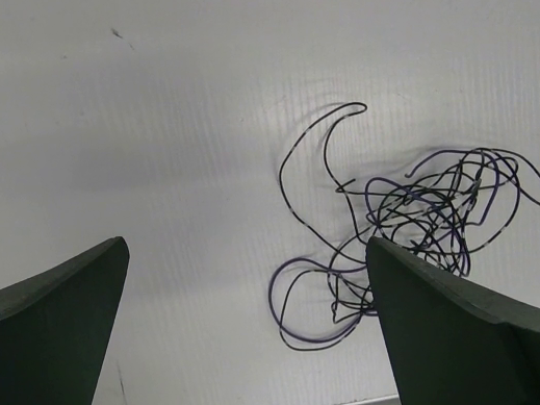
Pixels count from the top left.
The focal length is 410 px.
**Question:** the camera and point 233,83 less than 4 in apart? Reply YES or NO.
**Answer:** NO.

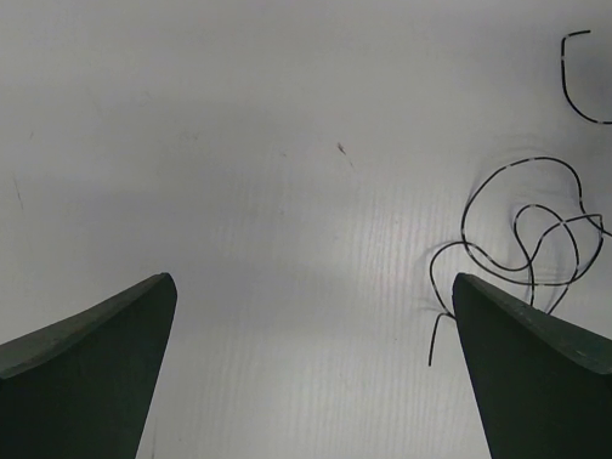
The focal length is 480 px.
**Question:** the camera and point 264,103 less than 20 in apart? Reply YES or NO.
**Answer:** YES.

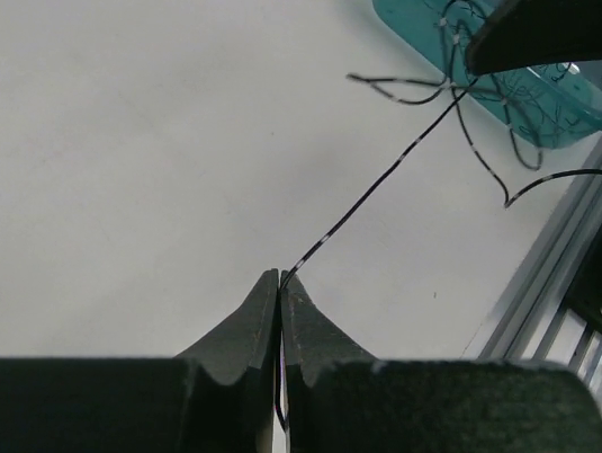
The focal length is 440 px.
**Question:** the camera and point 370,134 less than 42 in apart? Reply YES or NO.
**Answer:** YES.

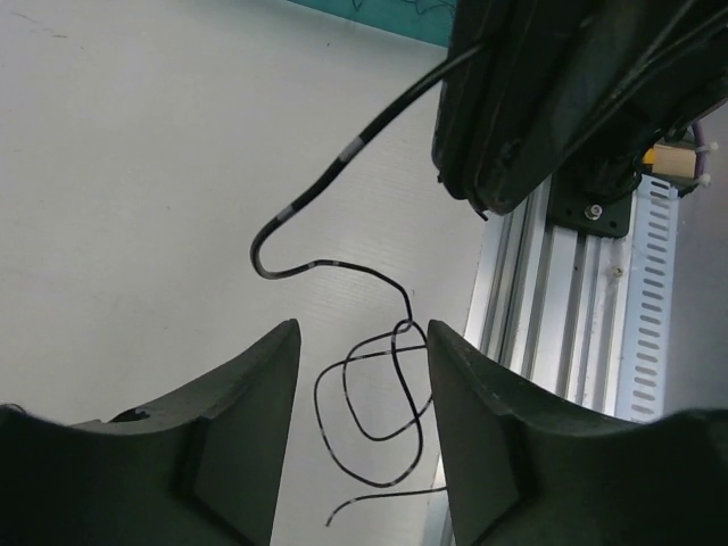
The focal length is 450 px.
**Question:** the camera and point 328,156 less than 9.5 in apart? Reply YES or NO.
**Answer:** NO.

